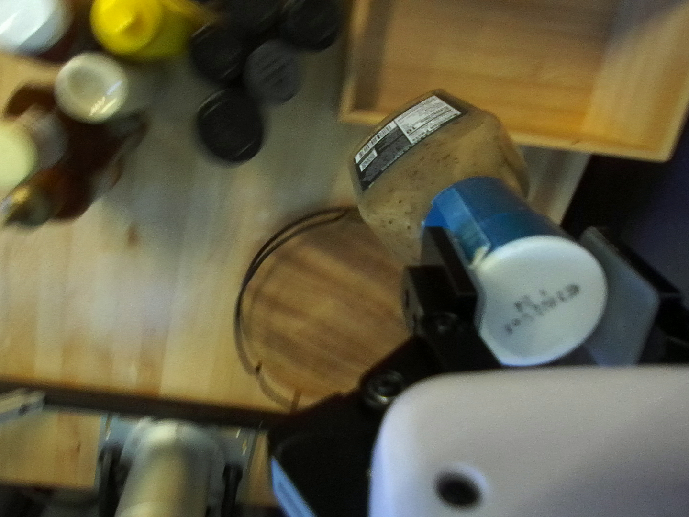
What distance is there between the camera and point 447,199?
0.176 m

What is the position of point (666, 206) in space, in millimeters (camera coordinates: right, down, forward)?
(401, -66, 650)

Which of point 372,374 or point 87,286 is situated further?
point 87,286

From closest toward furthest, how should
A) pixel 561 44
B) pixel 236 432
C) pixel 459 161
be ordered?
pixel 459 161 < pixel 561 44 < pixel 236 432

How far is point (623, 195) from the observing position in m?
0.714

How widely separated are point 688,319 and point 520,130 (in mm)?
417

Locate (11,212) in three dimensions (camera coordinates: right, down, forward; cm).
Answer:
(-23.4, -3.2, 34.2)

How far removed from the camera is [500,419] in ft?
0.241

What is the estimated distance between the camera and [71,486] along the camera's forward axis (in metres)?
0.635

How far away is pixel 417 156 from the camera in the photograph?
0.198 meters

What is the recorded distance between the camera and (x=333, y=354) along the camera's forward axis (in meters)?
0.580

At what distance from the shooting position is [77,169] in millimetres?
362

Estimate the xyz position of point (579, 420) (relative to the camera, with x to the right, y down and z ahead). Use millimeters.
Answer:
(33, 23, 74)

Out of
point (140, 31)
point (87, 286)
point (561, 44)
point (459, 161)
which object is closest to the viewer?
point (459, 161)

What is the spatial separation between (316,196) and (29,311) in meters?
0.340

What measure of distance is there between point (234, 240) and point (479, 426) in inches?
19.24

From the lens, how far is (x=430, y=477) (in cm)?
6.7

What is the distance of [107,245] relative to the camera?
1.713ft

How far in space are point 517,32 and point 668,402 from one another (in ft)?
1.613

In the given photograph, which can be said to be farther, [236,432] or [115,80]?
[236,432]

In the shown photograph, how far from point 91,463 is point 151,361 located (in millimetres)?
172

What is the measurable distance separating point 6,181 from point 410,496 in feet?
1.042

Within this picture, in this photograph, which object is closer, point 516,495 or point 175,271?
point 516,495
